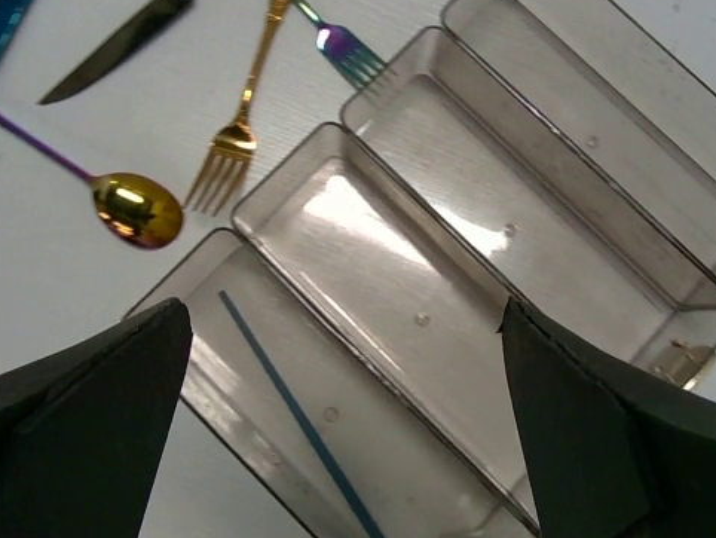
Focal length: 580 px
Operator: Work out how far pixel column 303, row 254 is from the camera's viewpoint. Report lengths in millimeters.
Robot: 360 mm
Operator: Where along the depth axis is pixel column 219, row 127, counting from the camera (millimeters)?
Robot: 366 mm
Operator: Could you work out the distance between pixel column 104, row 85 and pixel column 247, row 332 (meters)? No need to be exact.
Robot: 0.18 m
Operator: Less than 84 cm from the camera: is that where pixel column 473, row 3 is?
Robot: yes
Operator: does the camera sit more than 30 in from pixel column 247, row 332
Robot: no
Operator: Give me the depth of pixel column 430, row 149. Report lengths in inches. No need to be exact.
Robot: 14 in
